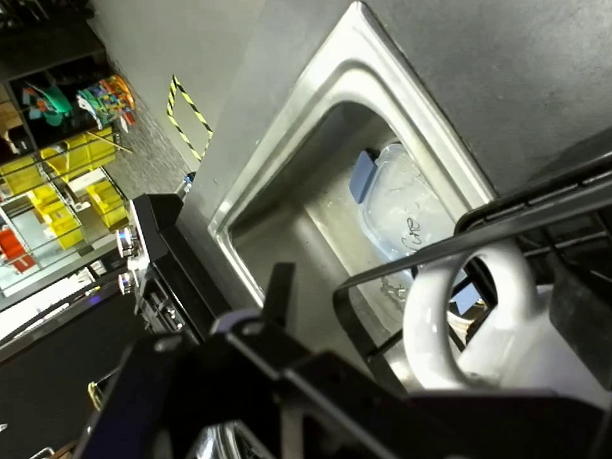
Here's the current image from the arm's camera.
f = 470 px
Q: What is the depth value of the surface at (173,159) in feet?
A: 11.7 feet
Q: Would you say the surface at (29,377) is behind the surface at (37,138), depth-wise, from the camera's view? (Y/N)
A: N
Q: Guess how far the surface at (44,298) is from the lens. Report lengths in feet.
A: 17.6 feet
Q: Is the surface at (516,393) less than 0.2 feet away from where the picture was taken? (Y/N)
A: N
